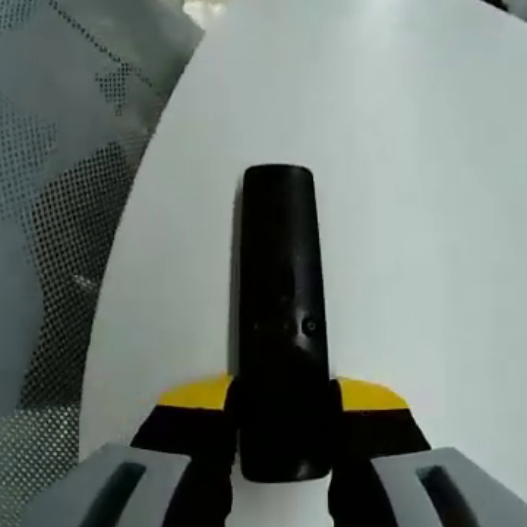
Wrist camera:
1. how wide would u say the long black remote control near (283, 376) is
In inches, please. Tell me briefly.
The estimated width of the long black remote control near (283, 376) is 1.3 inches.
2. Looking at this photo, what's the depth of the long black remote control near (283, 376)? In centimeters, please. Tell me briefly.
The camera sees the long black remote control near (283, 376) at a depth of 10.5 centimeters.
